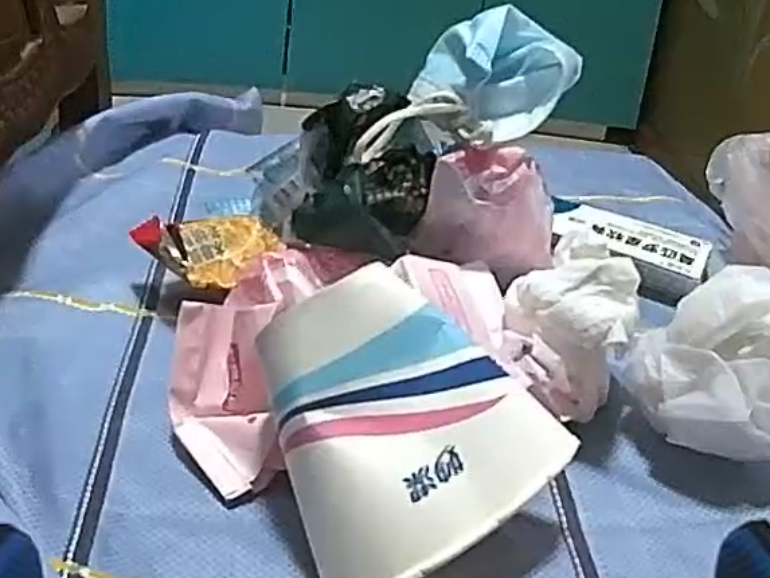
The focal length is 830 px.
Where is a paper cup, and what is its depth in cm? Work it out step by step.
Location: (410, 444)
Opposite edges: (327, 286), (466, 547)
Size in the image = √((466 - 327)² + (547 - 286)²) = 296 px
Physical size ≈ 8.7 cm
Depth = focal length × physical size / size in the image = 830 × 8.7 / 296 = 24.4 cm
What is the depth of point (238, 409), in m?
0.282
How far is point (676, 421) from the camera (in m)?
0.284
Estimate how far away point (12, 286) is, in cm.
36.4
